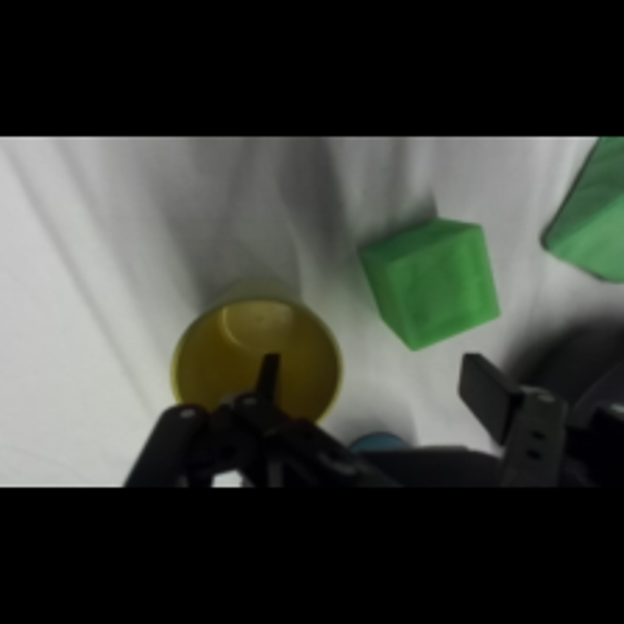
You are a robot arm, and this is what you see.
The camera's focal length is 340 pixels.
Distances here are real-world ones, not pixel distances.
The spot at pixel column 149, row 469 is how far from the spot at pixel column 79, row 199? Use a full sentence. The spot at pixel column 79, row 199 and the spot at pixel column 149, row 469 sit about 182 mm from each other.
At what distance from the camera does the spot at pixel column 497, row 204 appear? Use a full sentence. The z-distance from the camera to the spot at pixel column 497, row 204 is 223 mm.
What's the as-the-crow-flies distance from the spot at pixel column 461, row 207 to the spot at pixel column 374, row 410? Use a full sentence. The actual distance between the spot at pixel column 461, row 207 and the spot at pixel column 374, row 410 is close to 159 mm.
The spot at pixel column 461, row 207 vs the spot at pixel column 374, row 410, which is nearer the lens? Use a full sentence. The spot at pixel column 461, row 207 and the spot at pixel column 374, row 410 differ in depth, and the closer of them is the spot at pixel column 461, row 207.
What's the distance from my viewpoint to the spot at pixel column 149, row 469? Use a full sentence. The camera's distance to the spot at pixel column 149, row 469 comes out to 80 mm.
